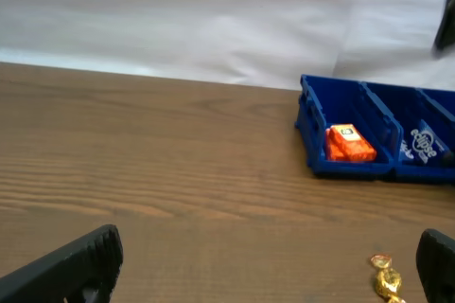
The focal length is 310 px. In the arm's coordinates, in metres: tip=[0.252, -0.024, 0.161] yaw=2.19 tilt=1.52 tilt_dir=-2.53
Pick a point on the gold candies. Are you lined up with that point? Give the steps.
Gold candies: at (386, 277)
Where the gripper would land if lowered vertically: below the image
Error right in the image ≈ 0.130 m
Error up in the image ≈ 0.117 m
Image right, in the arm's axes = (cos(yaw), sin(yaw)) = (cos(2.19), sin(2.19)) = (-0.580, 0.814)
Image up, in the arm's axes = (-sin(yaw), cos(yaw)) = (-0.814, -0.580)
Move = error right · image right + error up · image up = 0.130 · (-0.580, 0.814) + 0.117 · (-0.814, -0.580) = (-0.171, 0.038) m
Goal = tip + move = (0.252, -0.024) + (-0.171, 0.038) = (0.081, 0.014) m
Distance to move = √((-0.171)² + 0.038²) = 0.175 m
Lined up (within 0.02 m)? 0.175 ≥ 0.02, so no
